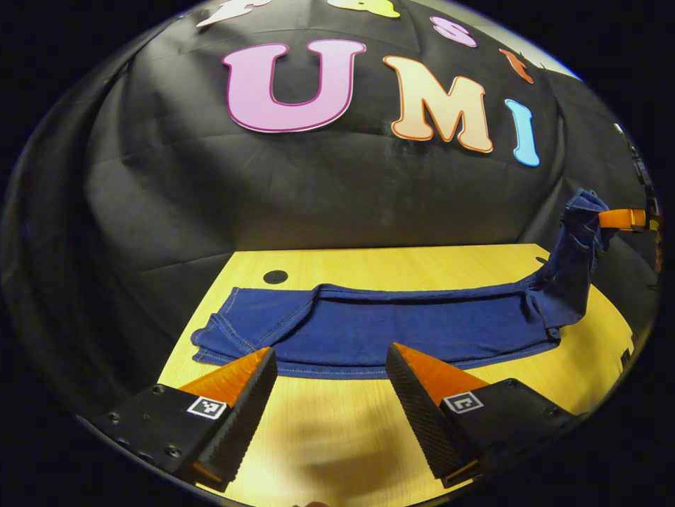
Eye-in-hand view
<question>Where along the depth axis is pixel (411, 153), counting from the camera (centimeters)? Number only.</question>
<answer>45.7</answer>
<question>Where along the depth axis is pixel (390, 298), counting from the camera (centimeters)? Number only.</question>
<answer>37.0</answer>
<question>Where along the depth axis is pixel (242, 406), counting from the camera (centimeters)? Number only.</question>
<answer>6.6</answer>
